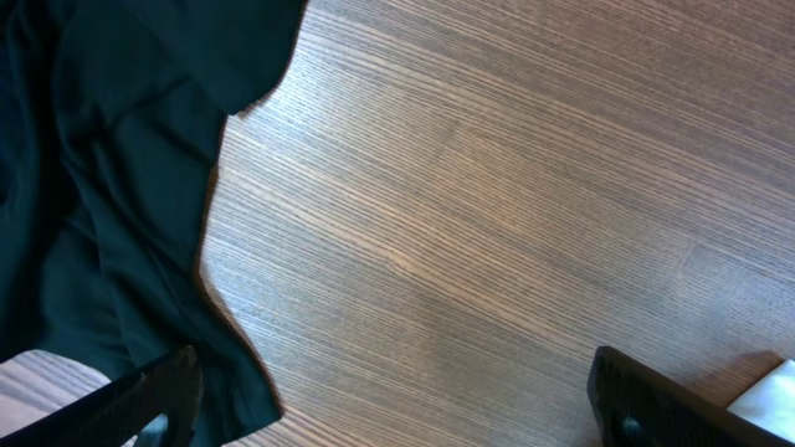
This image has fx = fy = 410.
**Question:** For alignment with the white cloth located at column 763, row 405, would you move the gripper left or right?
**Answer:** right

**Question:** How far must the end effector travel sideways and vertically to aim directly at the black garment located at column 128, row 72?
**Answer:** left by 16.0 centimetres, then up by 4.9 centimetres

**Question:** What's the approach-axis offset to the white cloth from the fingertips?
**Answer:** 11.0 centimetres

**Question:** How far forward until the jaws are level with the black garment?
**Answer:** 18.1 centimetres

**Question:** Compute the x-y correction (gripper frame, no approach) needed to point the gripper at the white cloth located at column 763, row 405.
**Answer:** right by 23.6 centimetres, then down by 14.6 centimetres

